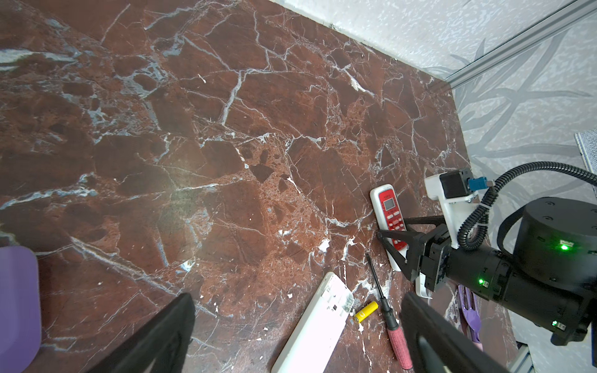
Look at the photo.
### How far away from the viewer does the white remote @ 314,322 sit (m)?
The camera is 0.250 m from the white remote @ 314,322.

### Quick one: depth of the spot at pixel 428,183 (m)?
Estimated at 0.286 m.

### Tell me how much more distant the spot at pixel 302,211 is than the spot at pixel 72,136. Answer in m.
The spot at pixel 302,211 is 0.106 m farther back.

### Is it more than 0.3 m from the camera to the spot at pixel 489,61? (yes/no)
yes

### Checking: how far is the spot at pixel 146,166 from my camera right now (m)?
It's roughly 0.210 m from the lens.

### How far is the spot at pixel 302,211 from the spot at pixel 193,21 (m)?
~0.267 m

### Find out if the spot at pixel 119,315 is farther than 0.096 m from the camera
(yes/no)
yes

